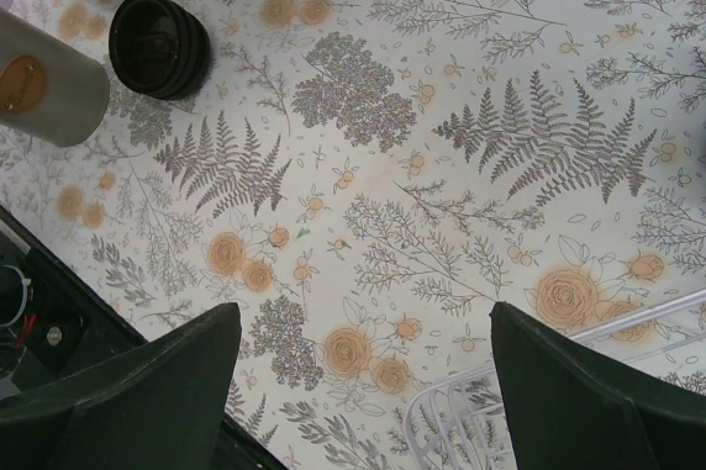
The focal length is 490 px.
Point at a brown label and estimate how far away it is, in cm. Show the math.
Pixel: (17, 93)
Edge pixels: (9, 112), (34, 58)
Span in pixels = √((34 - 9)² + (112 - 58)²) = 60 px
True span ≈ 5.5 cm
Distance = focal length × true span / span in pixels = 490 × 5.5 / 60 = 44.9 cm
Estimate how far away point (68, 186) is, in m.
0.526
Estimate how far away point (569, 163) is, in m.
0.353
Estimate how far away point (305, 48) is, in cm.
44.4
